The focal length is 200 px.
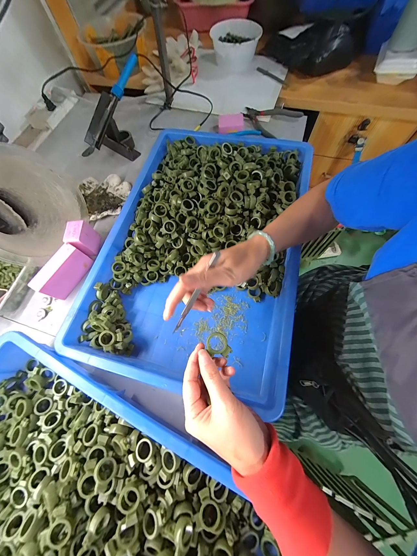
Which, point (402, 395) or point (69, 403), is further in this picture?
point (69, 403)

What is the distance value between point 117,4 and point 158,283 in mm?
1319

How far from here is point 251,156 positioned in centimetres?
43.8

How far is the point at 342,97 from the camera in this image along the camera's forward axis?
63.4 centimetres

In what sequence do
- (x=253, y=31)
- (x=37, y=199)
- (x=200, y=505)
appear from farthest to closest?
1. (x=253, y=31)
2. (x=37, y=199)
3. (x=200, y=505)

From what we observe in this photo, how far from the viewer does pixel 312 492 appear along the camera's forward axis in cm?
21.1

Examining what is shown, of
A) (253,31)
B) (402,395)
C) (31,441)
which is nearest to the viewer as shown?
(402,395)

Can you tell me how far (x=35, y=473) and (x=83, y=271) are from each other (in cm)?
34.6

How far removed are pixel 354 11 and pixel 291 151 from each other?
0.644 meters

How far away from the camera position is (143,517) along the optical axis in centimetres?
26.2

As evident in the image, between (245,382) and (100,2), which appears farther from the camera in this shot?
(100,2)

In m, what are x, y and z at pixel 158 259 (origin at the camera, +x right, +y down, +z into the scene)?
(-0.106, -0.039, 0.426)

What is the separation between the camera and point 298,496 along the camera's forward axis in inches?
7.78

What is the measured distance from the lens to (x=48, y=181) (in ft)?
1.441

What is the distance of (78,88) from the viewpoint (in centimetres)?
81.8

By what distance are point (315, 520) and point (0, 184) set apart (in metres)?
0.724

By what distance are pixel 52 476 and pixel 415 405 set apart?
1.531ft

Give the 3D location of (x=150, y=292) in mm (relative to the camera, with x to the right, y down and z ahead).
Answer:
(-125, 32, 435)

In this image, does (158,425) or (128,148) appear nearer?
(158,425)

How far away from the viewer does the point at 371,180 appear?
0.867ft

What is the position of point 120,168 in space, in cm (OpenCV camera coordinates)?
(-27.0, -33.5, 61.4)

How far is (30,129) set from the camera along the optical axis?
70.8 centimetres

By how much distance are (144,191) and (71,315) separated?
0.297 metres
